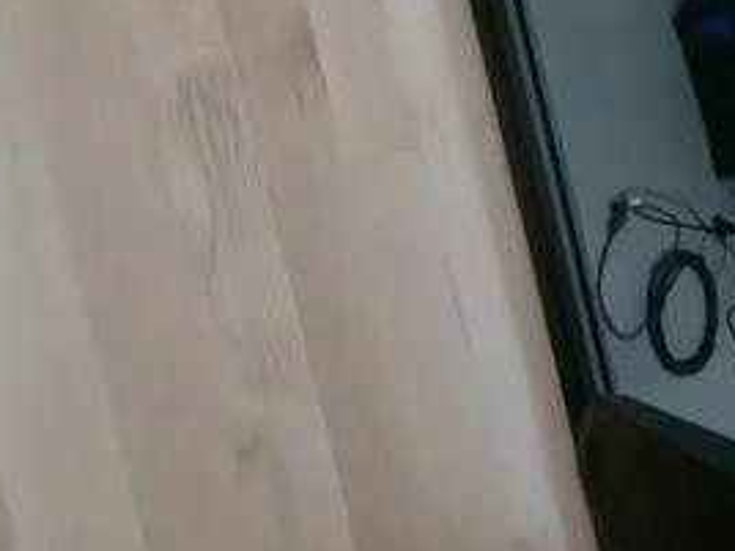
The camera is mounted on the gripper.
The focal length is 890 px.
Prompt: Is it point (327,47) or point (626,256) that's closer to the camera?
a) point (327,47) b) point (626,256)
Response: a

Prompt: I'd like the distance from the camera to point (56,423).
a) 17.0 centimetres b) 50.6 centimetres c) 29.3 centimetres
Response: c

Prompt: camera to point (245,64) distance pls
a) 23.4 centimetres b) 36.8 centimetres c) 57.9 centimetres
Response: b

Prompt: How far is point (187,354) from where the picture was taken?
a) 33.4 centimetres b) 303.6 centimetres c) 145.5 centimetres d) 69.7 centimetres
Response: a

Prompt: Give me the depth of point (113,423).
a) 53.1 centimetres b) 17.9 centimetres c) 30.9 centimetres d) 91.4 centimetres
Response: c

